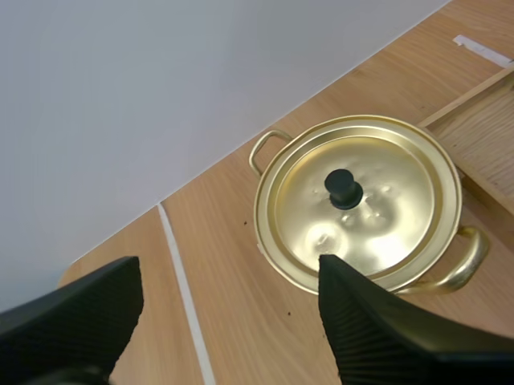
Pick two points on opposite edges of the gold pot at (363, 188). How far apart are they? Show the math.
Physical span ≈ 16.9 cm
Edge pixels: (254, 209), (461, 201)
Apparent span = √((461 - 254)² + (209 - 201)²) = 207 px
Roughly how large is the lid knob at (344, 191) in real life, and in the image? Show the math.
Physical span ≈ 3.4 cm
Edge pixels: (336, 169), (351, 207)
Apparent span = √((351 - 336)² + (207 - 169)²) = 41 px
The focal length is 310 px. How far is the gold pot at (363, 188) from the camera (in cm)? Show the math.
Depth = focal length × physical span / apparent span = 310 × 16.9 / 207 = 25.3 cm
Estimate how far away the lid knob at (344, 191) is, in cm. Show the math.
Depth = focal length × physical span / apparent span = 310 × 3.4 / 41 = 25.7 cm
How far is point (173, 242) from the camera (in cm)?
42.5
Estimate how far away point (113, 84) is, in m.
0.320
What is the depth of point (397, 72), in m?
0.396
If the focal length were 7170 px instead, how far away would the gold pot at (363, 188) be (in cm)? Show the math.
Depth = focal length × physical span / apparent span = 7170 × 16.9 / 207 = 585.4 cm
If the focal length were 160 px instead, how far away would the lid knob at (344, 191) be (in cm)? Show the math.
Depth = focal length × physical span / apparent span = 160 × 3.4 / 41 = 13.3 cm
